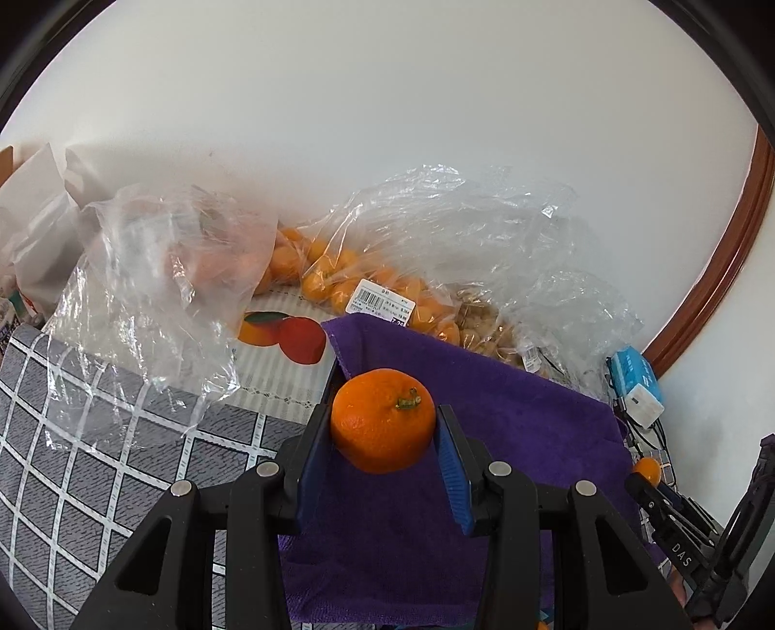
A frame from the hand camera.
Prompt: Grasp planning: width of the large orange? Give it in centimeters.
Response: 3.9

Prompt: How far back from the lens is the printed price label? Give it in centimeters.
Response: 27.3

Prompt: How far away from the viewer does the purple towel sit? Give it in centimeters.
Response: 26.3

